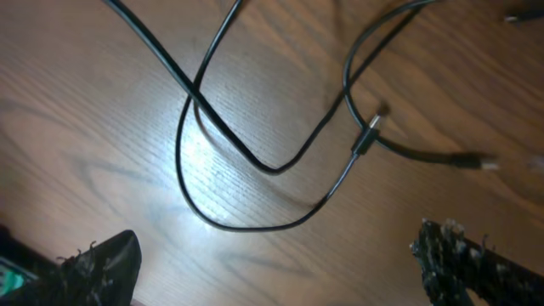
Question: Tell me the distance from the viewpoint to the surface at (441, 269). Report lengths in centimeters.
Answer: 7.6 centimeters.

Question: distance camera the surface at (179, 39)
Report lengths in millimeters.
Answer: 247 millimeters.

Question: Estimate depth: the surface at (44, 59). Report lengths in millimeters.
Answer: 270 millimeters.

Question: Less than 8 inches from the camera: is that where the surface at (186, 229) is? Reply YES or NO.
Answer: NO.

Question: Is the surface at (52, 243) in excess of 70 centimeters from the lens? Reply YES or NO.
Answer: NO.

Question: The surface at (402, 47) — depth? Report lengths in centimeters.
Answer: 22.5 centimeters.

